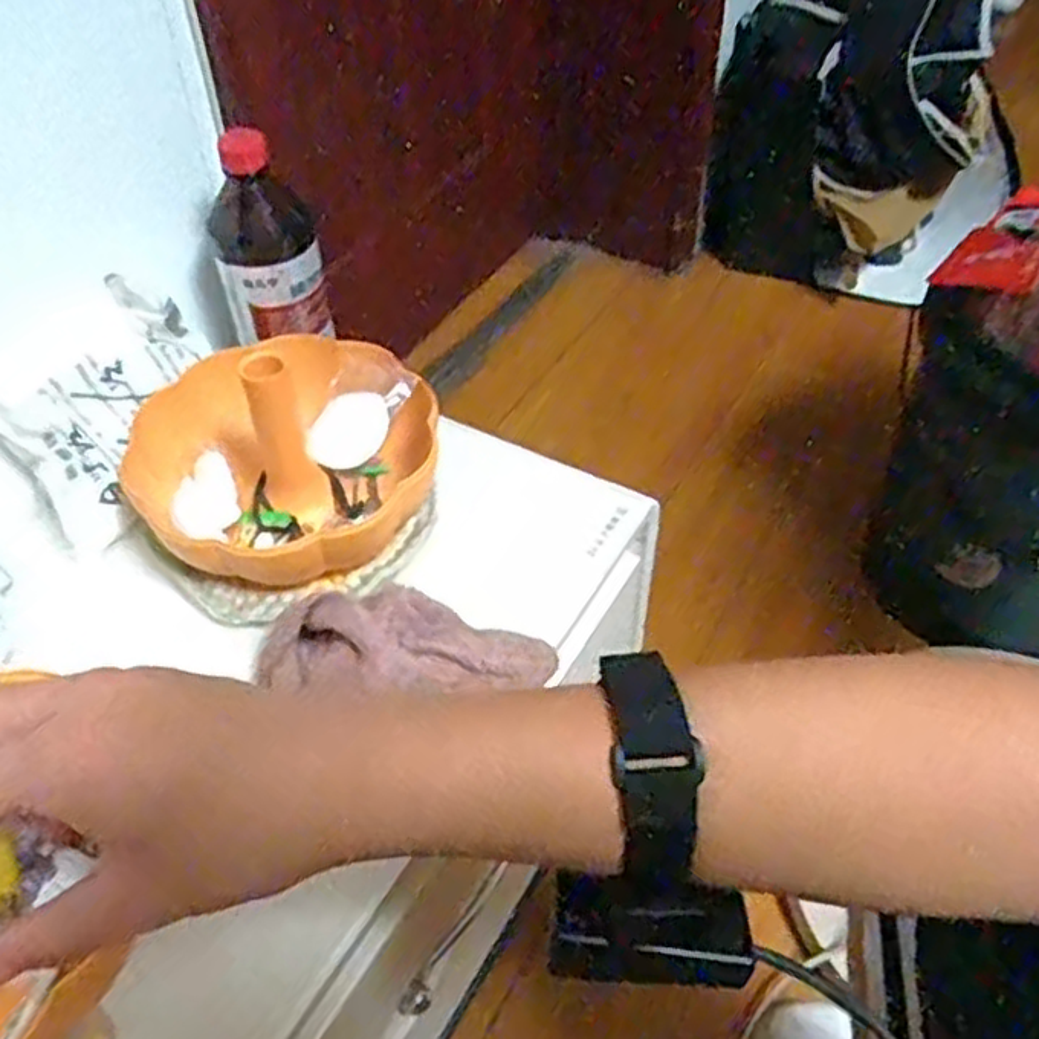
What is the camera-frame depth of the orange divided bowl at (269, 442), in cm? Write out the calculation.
Edge pixels: (120, 462), (436, 462)
Real size across the view ≈ 19.0 cm
Apparent size = 436 - 120 = 316 px
Focal length ≈ 950 px
Distance from the camera = focal length × real size / apparent size = 950 × 19.0 / 316 = 57.1 cm
